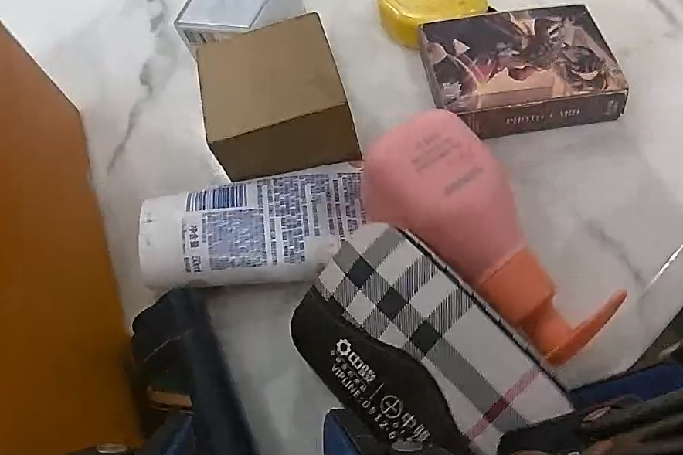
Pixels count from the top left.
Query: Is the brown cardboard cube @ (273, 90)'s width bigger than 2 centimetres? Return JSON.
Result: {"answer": true}
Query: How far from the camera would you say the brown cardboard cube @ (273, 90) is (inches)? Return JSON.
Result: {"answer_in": 8.6}
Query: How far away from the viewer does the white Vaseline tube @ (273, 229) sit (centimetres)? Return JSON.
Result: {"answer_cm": 22.3}
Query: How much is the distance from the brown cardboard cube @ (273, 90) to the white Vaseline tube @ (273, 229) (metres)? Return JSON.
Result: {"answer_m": 0.055}
